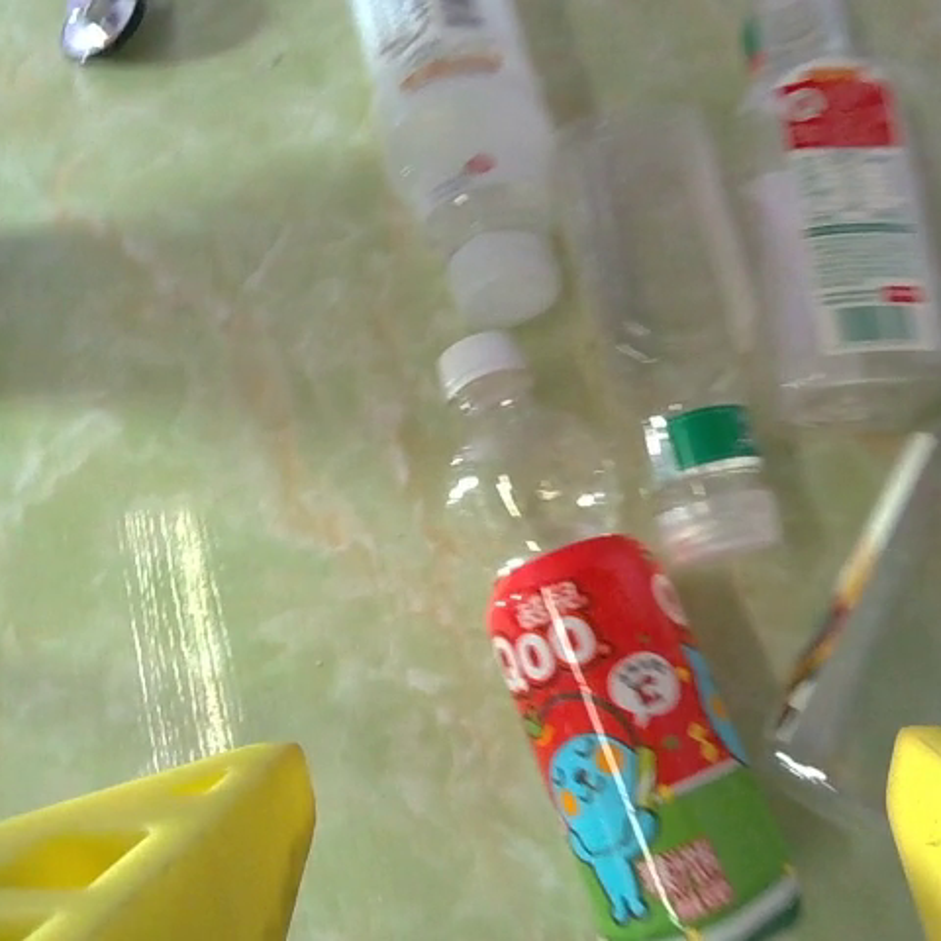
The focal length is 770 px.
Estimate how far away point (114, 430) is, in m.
0.30
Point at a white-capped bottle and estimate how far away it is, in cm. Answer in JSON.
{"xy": [459, 106], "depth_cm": 26.9}
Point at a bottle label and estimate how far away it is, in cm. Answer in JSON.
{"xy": [673, 838], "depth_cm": 20.7}
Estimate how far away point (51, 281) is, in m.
0.32
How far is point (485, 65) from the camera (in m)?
0.28
